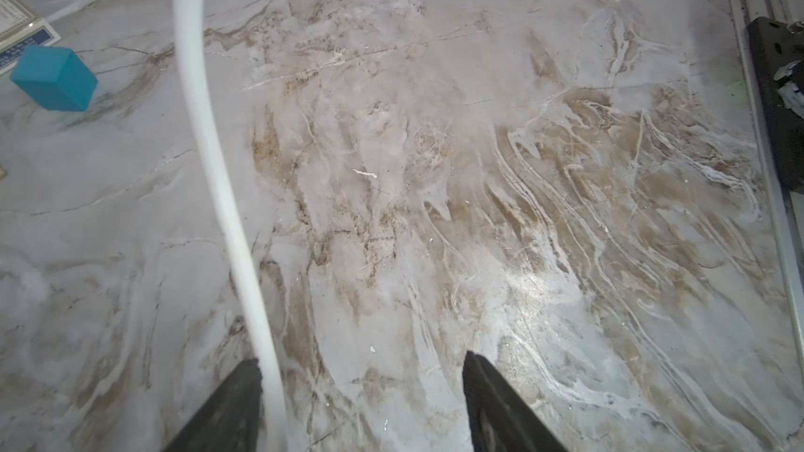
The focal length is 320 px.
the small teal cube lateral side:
left
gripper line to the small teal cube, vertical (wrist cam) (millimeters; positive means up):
58
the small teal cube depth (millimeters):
212
